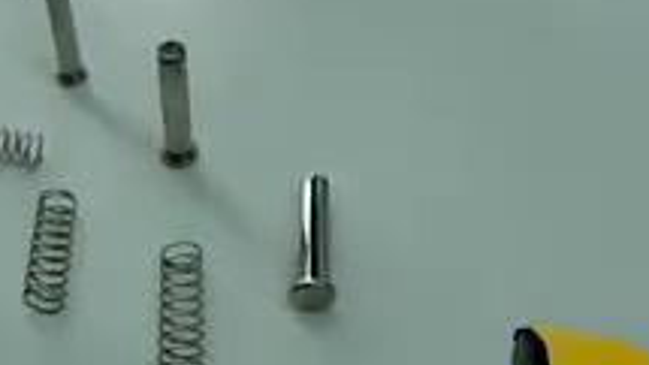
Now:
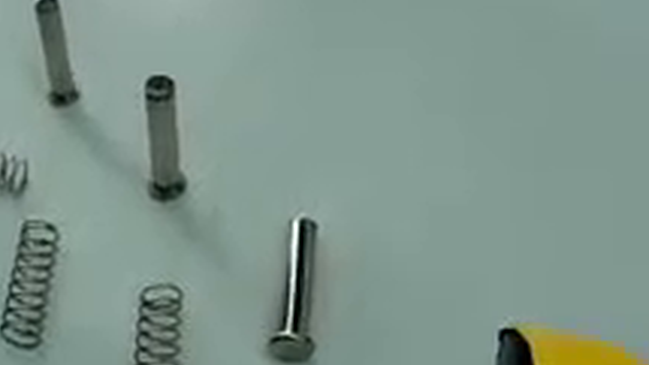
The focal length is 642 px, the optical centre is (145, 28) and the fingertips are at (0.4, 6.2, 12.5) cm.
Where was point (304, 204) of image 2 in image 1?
[313, 167]
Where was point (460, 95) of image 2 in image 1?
[456, 65]
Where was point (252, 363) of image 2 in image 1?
[272, 316]
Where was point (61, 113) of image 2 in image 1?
[70, 93]
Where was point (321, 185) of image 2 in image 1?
[325, 154]
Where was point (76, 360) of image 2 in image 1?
[98, 322]
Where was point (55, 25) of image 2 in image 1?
[63, 6]
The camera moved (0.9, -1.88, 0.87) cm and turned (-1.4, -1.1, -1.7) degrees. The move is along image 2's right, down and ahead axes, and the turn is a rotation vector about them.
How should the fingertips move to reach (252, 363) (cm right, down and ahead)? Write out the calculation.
Match in image 1: (272, 316)
Lens distortion: too large to triangulate
Depth by eye ≈ 20.1 cm
Right of the camera ≈ 3.7 cm
Down from the camera ≈ 11.8 cm
Offset = (right, down, depth) - fingertips = (3.7, 11.8, 20.1) - (0.4, 6.2, 12.5) = (3.3, 5.6, 7.6) cm
Between the fingers? no
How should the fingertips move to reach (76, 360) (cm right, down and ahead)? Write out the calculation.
Match in image 1: (98, 322)
Lens distortion: too large to triangulate
Depth by eye ≈ 20.6 cm
Right of the camera ≈ -2.4 cm
Down from the camera ≈ 11.8 cm
Offset = (right, down, depth) - fingertips = (-2.4, 11.8, 20.6) - (0.4, 6.2, 12.5) = (-2.8, 5.6, 8.1) cm
Between the fingers? no
